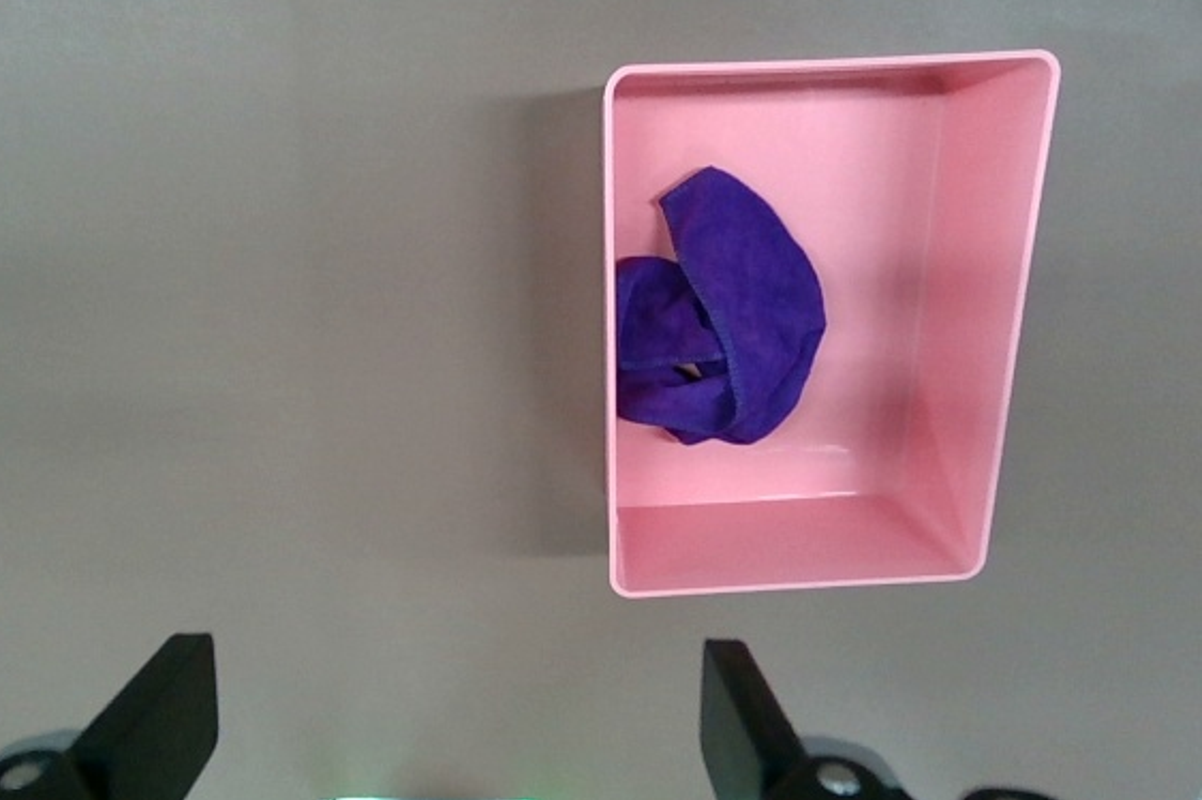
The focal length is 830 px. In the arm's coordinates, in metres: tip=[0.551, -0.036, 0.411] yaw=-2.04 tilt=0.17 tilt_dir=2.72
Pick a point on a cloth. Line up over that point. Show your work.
Cloth: at (721, 313)
Going straight down, the gripper lands at: (494, 270)
Error right in the image ≈ 0.142 m
Error up in the image ≈ -0.020 m
Image right, in the arm's axes = (cos(yaw), sin(yaw)) = (cos(-2.04), sin(-2.04)) = (-0.452, -0.892)
Image up, in the arm's axes = (-sin(yaw), cos(yaw)) = (0.892, -0.452)
Move = error right * image right + error up * image up = 0.142 * (-0.452, -0.892) + (-0.020) * (0.892, -0.452) = (-0.082, -0.118) m
Goal = tip + move = (0.551, -0.036) + (-0.082, -0.118) = (0.469, -0.154) m
Distance to move = sqrt((-0.082)^2 + (-0.118)^2) = 0.144 m
Lined up to begin with (within 0.02 m)? 0.144 >= 0.02, so no
